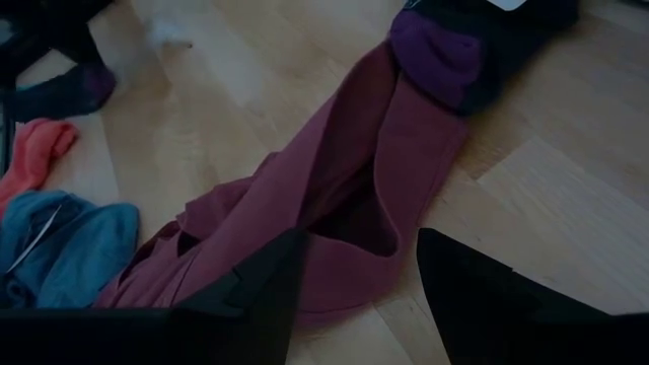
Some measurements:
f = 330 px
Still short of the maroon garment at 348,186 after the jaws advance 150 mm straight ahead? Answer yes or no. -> no
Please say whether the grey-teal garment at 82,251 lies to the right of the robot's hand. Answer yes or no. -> no
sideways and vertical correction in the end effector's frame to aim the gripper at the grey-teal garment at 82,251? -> 194 mm left, 77 mm down
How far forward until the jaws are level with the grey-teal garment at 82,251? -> 114 mm
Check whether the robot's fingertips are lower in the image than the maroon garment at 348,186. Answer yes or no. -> yes
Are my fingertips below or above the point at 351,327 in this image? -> above
